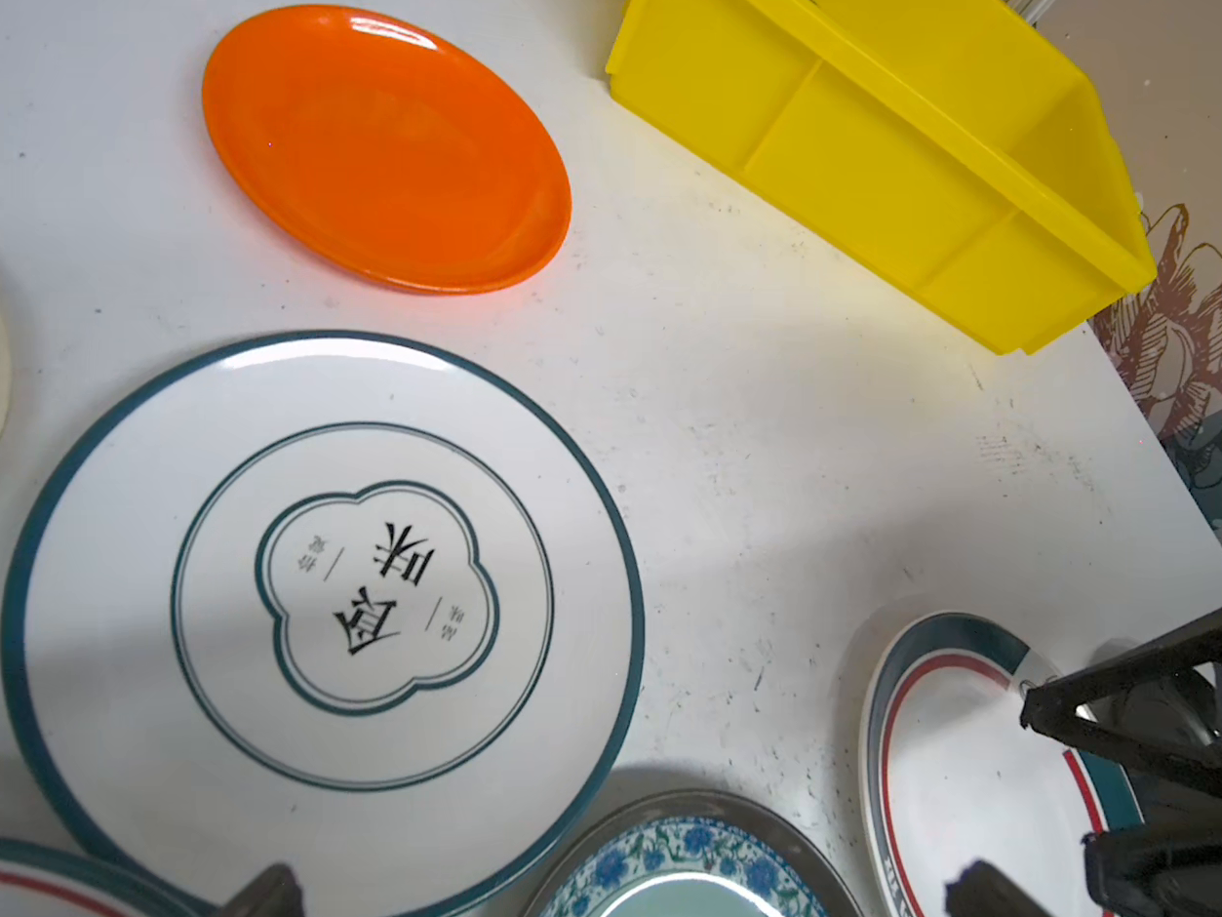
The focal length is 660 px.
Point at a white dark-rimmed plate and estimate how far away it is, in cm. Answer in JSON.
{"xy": [326, 588], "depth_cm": 21.1}
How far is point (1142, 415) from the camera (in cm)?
56.3
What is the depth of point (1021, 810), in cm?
31.5
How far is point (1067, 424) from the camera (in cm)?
49.3
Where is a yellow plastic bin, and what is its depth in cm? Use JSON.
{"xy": [852, 80], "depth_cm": 34.8}
